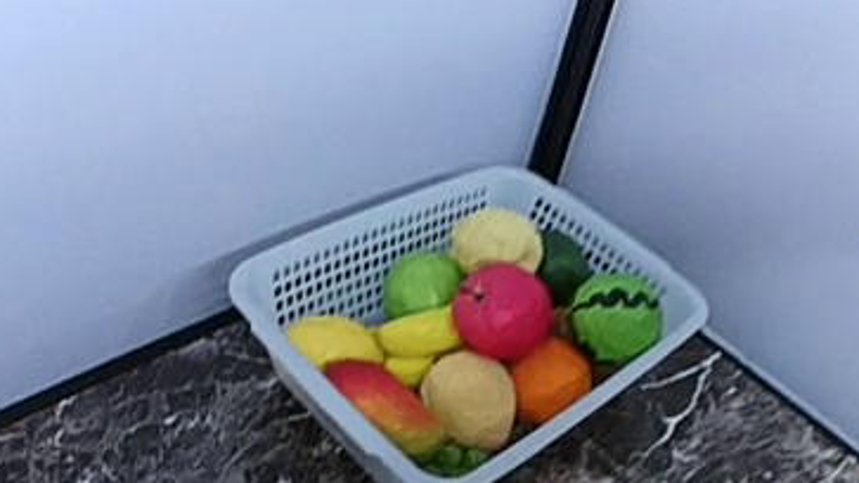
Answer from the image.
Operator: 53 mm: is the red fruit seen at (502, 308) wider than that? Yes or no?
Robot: yes
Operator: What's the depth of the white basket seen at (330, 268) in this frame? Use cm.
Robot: 67.6
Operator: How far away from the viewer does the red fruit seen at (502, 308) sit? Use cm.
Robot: 62.0
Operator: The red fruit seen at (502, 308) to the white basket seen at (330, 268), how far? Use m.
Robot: 0.163
